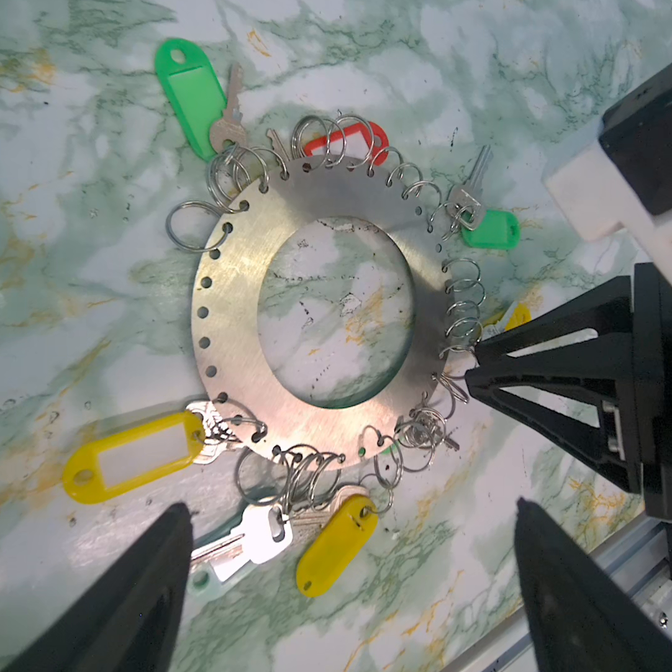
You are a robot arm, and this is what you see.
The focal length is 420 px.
From the fingertips, how far forward (along the gripper axis) is the yellow tag @ (136, 454) (mm)?
About 54 mm, forward only.
Describe the move, relative to the hand, that would put the fingertips at the red tag @ (349, 136). Answer in mm.
Move the gripper 2 mm to the right, 56 mm up and 156 mm forward.
Determine the left-right offset of the yellow tag @ (136, 454) from the fingertips. Answer in mm.
Best guess: 81 mm to the left.
Which way to the green tag @ (191, 94) from the tool tip, left or right?
Left!
how far ahead along the gripper direction is the green tag @ (191, 94)
Answer in mm.
Around 123 mm to go.
